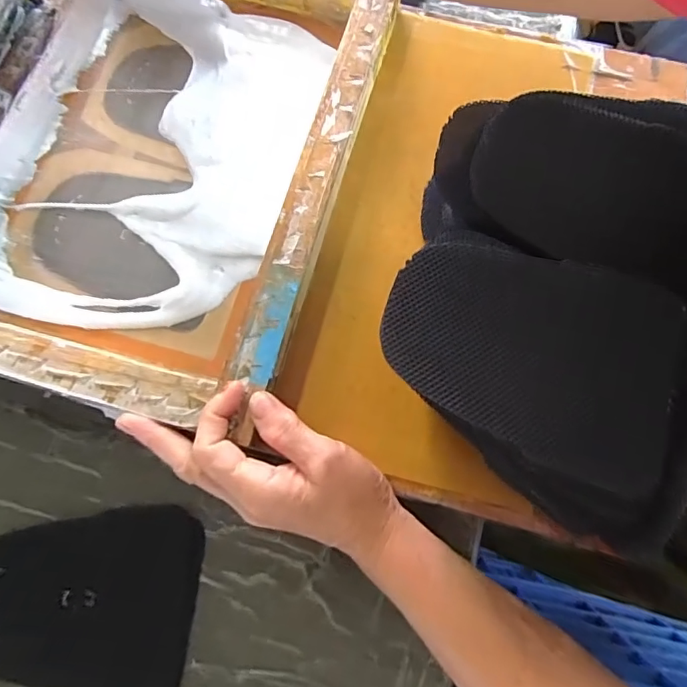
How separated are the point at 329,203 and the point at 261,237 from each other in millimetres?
53

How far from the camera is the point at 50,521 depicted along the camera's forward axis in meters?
0.399

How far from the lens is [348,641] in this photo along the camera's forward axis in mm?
369

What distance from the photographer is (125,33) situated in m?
0.389

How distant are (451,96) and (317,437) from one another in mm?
276

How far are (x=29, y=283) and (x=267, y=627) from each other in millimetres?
279

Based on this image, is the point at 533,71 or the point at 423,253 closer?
the point at 423,253

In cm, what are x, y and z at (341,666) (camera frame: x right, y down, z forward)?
(0.2, 19.5, 36.7)

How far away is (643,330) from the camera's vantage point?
0.255m

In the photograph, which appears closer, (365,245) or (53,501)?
(365,245)

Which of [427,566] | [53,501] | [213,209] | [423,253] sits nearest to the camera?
[423,253]

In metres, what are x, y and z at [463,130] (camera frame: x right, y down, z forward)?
(0.089, -0.158, 0.345)

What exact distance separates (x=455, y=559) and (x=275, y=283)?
19.4 centimetres

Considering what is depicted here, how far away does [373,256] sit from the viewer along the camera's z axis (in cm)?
35.8

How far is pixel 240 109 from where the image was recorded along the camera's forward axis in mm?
366

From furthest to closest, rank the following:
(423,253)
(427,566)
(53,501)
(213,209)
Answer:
(53,501) → (213,209) → (427,566) → (423,253)

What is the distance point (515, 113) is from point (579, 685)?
0.999ft

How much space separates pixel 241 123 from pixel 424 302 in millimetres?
210

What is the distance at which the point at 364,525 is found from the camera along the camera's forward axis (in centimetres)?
31.0

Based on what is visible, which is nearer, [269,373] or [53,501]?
[269,373]

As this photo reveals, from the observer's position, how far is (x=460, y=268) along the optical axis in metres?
0.268

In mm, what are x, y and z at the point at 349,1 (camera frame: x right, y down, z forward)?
(5, -270, 357)

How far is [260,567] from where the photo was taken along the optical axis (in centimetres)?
38.0
